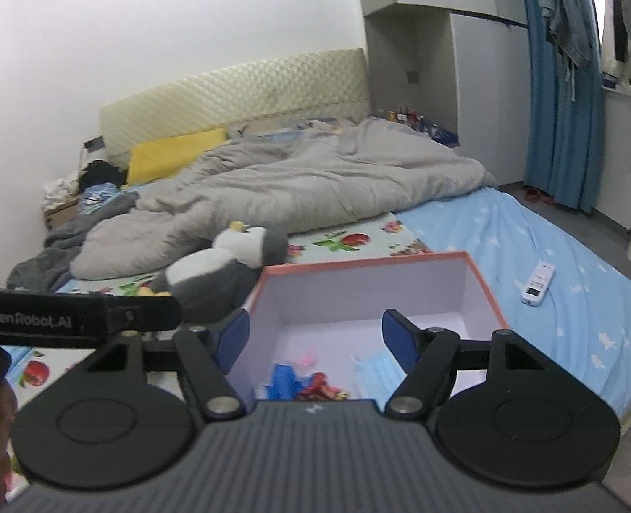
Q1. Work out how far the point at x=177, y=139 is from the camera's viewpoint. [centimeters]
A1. Roughly 168.5 cm

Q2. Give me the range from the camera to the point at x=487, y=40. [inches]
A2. Roughly 54.1 in

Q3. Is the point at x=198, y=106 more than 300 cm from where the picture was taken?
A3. No

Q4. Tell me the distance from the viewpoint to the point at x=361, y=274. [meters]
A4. Roughly 0.455 m

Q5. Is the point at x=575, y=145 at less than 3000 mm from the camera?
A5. Yes

